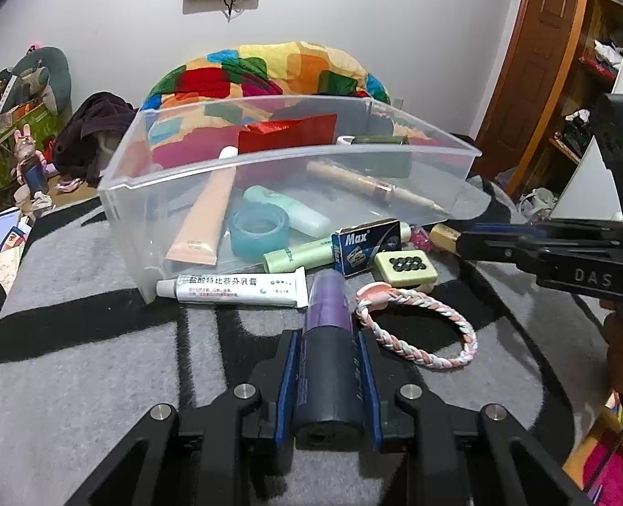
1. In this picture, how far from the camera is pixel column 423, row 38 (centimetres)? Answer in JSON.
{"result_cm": 141.1}
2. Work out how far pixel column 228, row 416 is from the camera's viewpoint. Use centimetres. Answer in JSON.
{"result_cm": 6.5}
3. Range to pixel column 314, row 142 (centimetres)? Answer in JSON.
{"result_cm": 27.2}
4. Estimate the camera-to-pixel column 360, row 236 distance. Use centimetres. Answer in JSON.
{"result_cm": 16.9}
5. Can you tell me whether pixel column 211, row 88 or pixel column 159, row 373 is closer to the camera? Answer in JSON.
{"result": "pixel column 159, row 373"}
